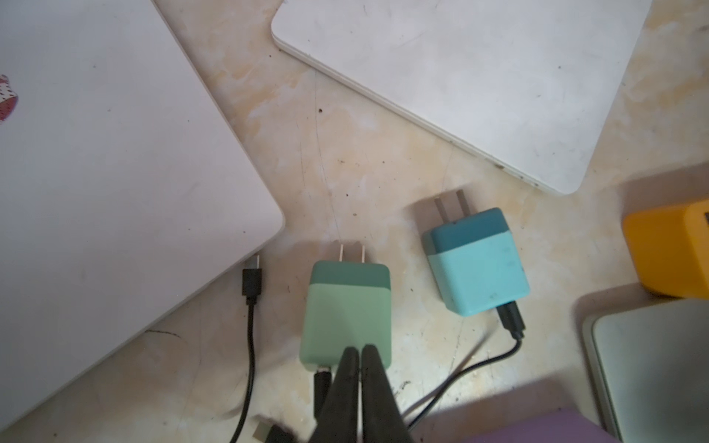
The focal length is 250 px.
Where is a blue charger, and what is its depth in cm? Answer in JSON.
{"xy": [475, 264], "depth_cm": 12.7}
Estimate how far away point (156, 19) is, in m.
0.155
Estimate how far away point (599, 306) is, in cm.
15.1
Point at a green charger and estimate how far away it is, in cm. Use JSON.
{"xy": [348, 307], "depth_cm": 11.7}
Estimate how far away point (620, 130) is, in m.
0.167
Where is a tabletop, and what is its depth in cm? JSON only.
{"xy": [346, 154], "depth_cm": 16.0}
